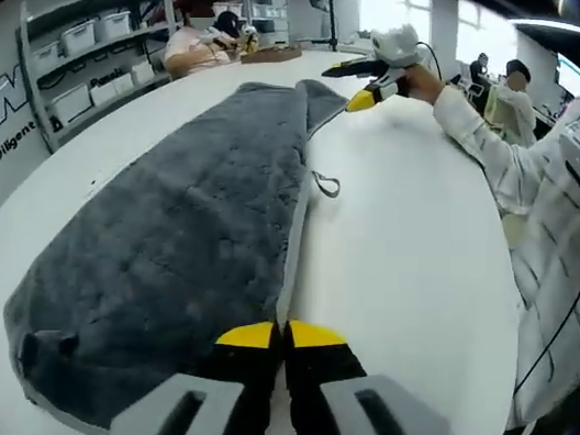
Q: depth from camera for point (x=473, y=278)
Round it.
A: The depth is 15 cm.
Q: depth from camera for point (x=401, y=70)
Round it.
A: The depth is 31 cm.
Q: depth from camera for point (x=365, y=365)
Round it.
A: The depth is 12 cm.
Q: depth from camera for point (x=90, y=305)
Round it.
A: The depth is 14 cm.
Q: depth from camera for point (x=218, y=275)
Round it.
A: The depth is 17 cm.
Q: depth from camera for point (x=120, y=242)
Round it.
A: The depth is 19 cm.
